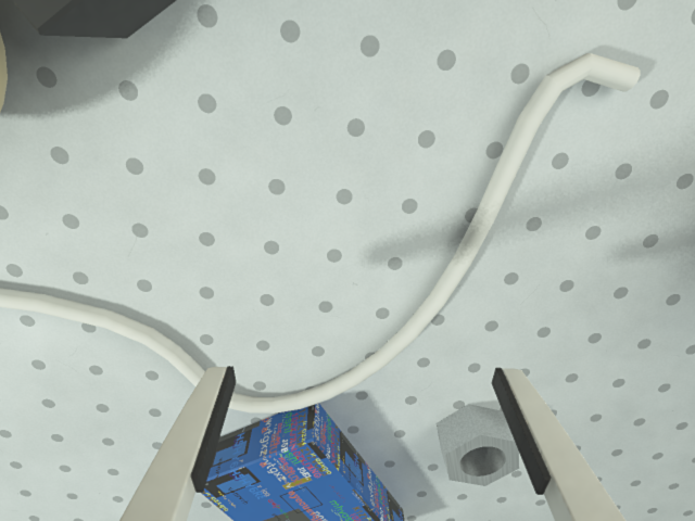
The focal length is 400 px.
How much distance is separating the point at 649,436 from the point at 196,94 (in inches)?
10.01

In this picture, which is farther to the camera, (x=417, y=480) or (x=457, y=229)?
(x=417, y=480)

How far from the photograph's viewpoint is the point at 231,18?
11.1 cm

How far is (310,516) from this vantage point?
186mm

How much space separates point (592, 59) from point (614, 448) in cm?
19.1

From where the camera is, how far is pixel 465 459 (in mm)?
191

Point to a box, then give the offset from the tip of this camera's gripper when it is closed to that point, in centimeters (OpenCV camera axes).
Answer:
(295,473), offset (-2.7, 5.9, 5.5)

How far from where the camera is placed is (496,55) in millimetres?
118

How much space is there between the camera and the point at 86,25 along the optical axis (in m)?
0.09

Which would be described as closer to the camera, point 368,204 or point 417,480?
point 368,204

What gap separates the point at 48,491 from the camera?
0.21 meters

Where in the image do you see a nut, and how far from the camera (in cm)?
(472, 434), 17.4 cm

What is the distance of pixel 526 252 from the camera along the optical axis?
0.491ft

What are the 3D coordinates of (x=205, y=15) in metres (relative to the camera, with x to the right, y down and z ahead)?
(-0.039, -0.068, 0.110)

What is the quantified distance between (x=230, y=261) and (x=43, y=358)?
94 millimetres

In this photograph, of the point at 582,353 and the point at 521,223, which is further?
the point at 582,353

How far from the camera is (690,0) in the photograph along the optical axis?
11.3 cm

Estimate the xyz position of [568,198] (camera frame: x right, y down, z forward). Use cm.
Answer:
(7.7, -2.2, 14.0)

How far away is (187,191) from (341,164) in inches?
2.07
